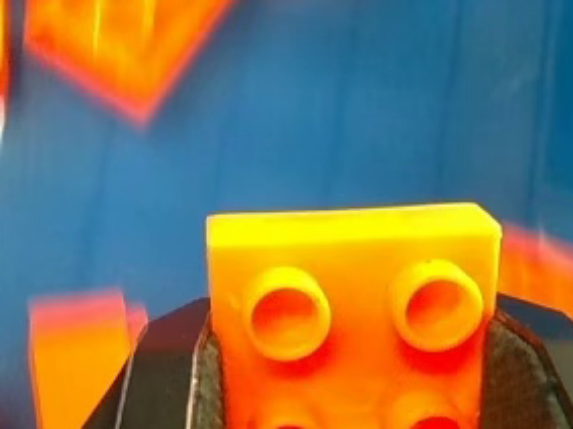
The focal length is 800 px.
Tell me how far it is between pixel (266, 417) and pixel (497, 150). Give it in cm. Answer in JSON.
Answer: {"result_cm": 12.3}
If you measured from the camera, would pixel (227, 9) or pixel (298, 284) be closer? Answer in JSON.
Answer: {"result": "pixel (298, 284)"}
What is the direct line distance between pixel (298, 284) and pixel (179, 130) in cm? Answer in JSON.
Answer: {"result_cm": 9.8}
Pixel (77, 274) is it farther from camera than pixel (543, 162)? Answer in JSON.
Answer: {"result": false}
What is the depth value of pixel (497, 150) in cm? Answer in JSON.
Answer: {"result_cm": 19.5}
